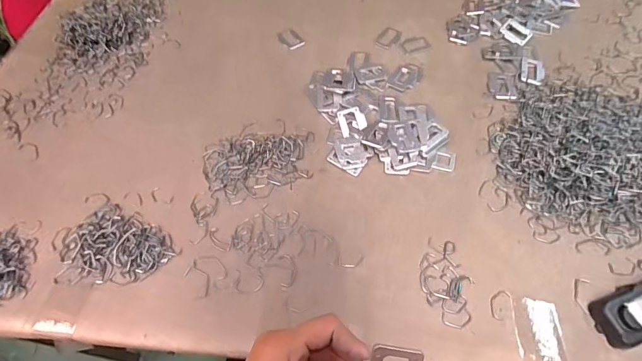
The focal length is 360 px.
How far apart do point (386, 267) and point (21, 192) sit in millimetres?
502

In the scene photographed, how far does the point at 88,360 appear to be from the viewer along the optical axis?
1093 mm

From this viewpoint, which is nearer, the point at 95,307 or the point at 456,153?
the point at 95,307

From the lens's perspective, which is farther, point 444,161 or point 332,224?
point 444,161

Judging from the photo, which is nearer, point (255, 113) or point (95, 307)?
point (95, 307)

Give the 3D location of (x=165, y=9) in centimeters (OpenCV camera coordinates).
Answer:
(-30.8, -34.0, 71.8)

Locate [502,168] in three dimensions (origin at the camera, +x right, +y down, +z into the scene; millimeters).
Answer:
(248, -17, 495)

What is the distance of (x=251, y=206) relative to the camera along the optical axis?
1.545ft

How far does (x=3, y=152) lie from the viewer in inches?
20.72

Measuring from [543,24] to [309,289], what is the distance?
633mm

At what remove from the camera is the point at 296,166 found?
0.50m

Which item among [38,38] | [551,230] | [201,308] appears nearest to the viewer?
[201,308]

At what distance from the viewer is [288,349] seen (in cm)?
22.6

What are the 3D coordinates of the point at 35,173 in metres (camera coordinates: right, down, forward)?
(-0.404, -0.010, 0.513)

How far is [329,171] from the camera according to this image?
49.8cm

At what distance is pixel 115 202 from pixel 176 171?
85mm

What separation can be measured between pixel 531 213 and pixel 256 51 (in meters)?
0.51

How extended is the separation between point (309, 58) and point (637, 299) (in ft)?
1.80

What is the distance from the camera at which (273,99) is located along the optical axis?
1.884 feet

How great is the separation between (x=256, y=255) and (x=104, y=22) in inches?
21.54

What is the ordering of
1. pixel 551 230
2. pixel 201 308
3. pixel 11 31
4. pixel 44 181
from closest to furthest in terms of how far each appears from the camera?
pixel 201 308 → pixel 551 230 → pixel 44 181 → pixel 11 31

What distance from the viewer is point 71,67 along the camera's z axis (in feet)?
2.06

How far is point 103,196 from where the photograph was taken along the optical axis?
478mm
